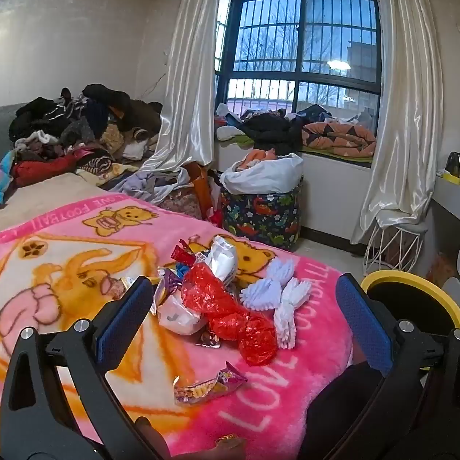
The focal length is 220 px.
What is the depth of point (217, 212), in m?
1.829
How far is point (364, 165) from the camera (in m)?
1.328
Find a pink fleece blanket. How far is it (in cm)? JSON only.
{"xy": [60, 263], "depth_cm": 35.1}
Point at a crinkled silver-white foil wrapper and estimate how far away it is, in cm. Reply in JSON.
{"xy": [222, 260], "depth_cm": 33.2}
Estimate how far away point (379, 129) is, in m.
1.106
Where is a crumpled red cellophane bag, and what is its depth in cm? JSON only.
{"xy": [231, 311], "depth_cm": 25.3}
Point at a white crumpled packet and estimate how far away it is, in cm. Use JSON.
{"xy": [180, 316], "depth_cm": 24.1}
